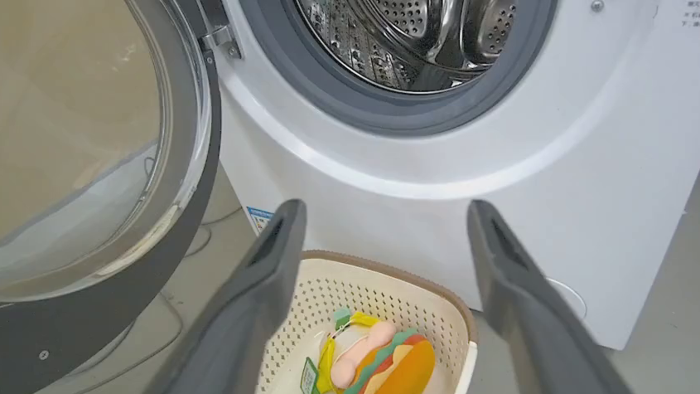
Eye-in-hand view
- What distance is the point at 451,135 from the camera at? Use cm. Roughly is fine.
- 44 cm
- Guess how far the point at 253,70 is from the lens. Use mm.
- 529 mm
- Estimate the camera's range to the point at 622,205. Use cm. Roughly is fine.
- 38 cm
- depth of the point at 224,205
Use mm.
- 1004 mm
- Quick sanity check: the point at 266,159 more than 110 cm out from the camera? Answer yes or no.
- No
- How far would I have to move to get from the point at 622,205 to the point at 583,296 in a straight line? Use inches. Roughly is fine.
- 6 in
